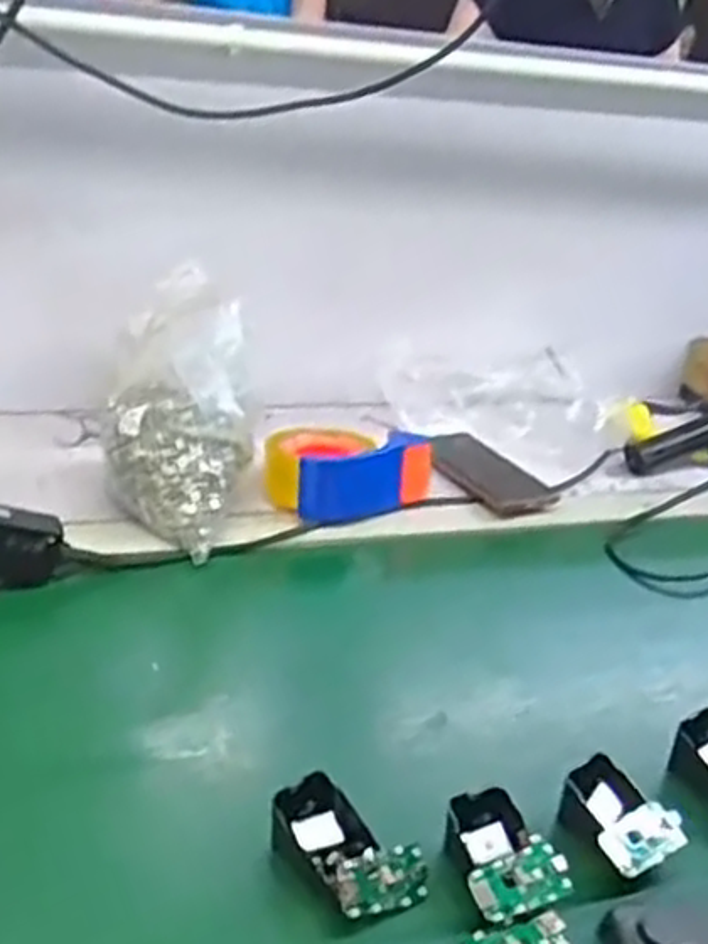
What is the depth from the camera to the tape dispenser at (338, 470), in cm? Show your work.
Edge pixels: (264, 475), (431, 475)
True size across the view ≈ 15.9 cm
Size in the image = 431 − 264 = 167 px
Focal length ≈ 1040 px
Depth = focal length × true size ÷ size in the image = 1040 × 15.9 ÷ 167 = 99.0 cm
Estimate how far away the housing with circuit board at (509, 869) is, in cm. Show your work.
Edge pixels: (479, 790), (536, 917)
True size across the view ≈ 8.1 cm
Size in the image = √((536 − 479)² + (917 − 790)²) = 139 px
Depth = focal length × true size ÷ size in the image = 1040 × 8.1 ÷ 139 = 60.6 cm
